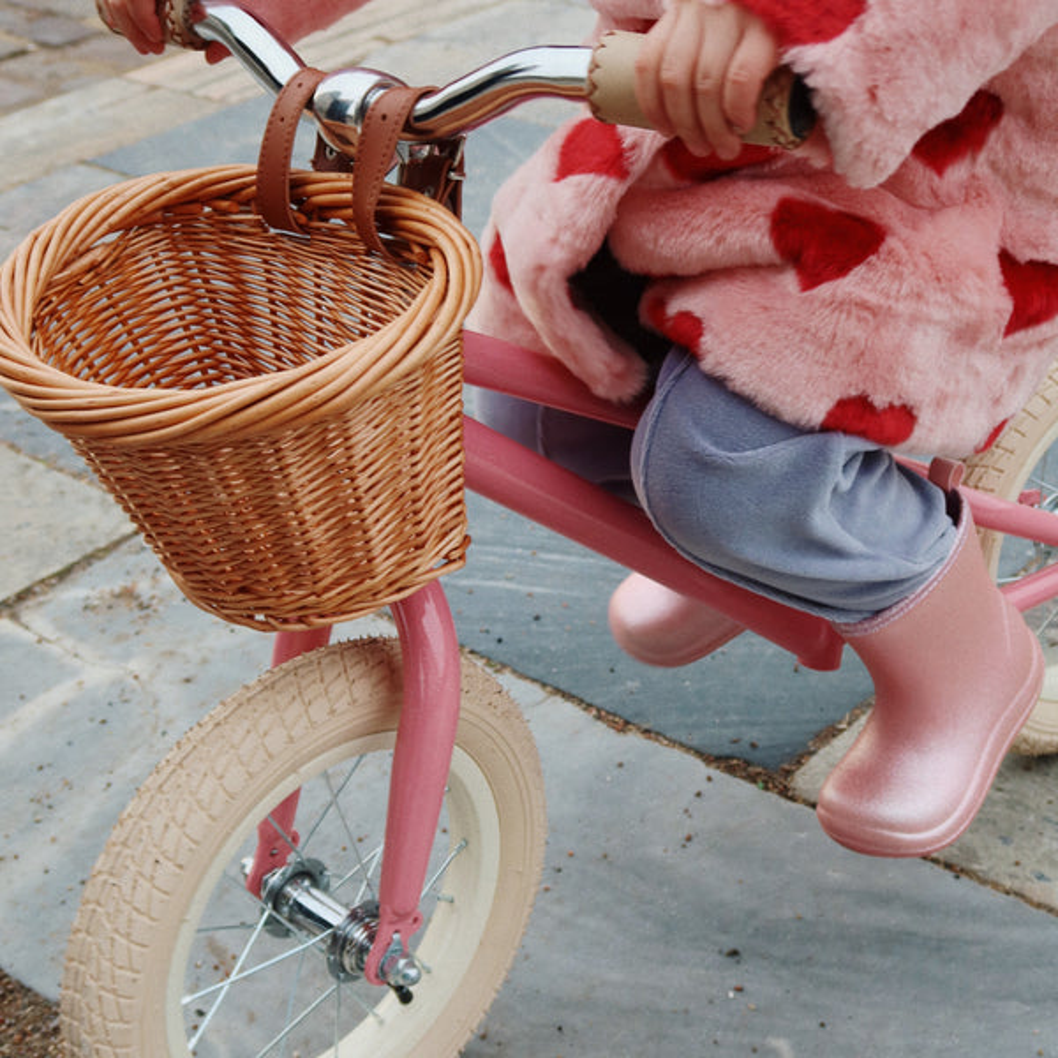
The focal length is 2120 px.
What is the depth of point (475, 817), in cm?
123.6
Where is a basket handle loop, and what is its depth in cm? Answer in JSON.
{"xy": [283, 152], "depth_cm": 101.0}
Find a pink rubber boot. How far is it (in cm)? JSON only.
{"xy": [933, 709], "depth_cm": 122.4}
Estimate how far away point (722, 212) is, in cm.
105.2
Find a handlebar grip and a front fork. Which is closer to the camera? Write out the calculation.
Handlebar grip: pixel (625, 108), depth: about 92.9 cm
Front fork: pixel (406, 773), depth: about 112.6 cm
Depths: 92.9 < 112.6
Answer: handlebar grip
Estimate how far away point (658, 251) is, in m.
1.07
